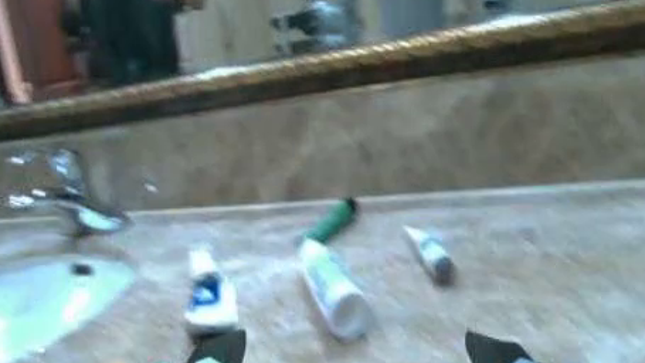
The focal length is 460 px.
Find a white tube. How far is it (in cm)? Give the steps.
Position in the image: (339, 299)
Endpoints: (314, 298), (350, 279)
Apparent size = sqrt((350 - 314)^2 + (298 - 279)^2) = 41 px
Real size ≈ 3.8 cm
Distance from the camera = focal length * real size / apparent size = 460 * 3.8 / 41 = 42.6 cm
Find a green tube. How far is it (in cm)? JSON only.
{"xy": [343, 213], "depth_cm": 63.9}
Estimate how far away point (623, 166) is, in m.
0.593
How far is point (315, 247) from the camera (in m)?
0.503
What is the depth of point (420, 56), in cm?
65.0
